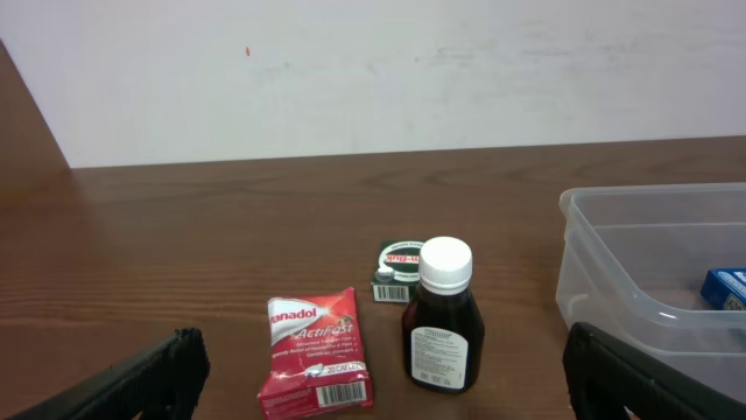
To push the container @ (x=648, y=233) aside, should the gripper travel along the left or right part of the frame?
[A] left
[B] right
[B]
If the white cap @ (x=444, y=252) were nudged slightly to the left in the image, would the gap between it and the red Panadol pack in the photo shrink?
[A] yes
[B] no
[A]
In a list sorted by decreasing x-coordinate, would an object exactly at the image centre come after or before the container @ (x=648, y=233)?
[A] before
[B] after
[B]
From the viewpoint of someone standing in front of the camera but facing toward the lens, on which side, left or right, does the white cap @ (x=444, y=252) sit relative to the red Panadol pack?
[A] left
[B] right
[A]
